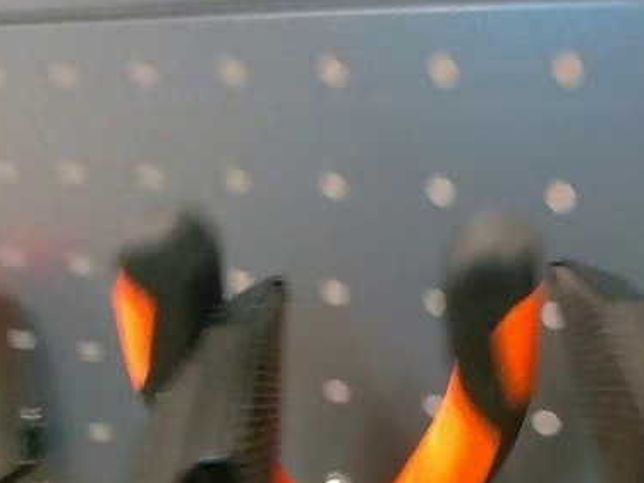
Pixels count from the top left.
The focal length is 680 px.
Judging from the image, how far is pixel column 267, row 117 from pixel column 624, row 23?
A. 8 centimetres
B. 12 centimetres
A
Quick one: depth of pixel column 588, row 193?
A. 8 centimetres
B. 14 centimetres
C. 3 centimetres
D. 5 centimetres
B
How far back from the lens is pixel column 251, row 255?
A. 31 centimetres
B. 16 centimetres
B
So how far away from us is pixel column 88, row 191 in this picture?
A. 18 centimetres
B. 8 centimetres
A
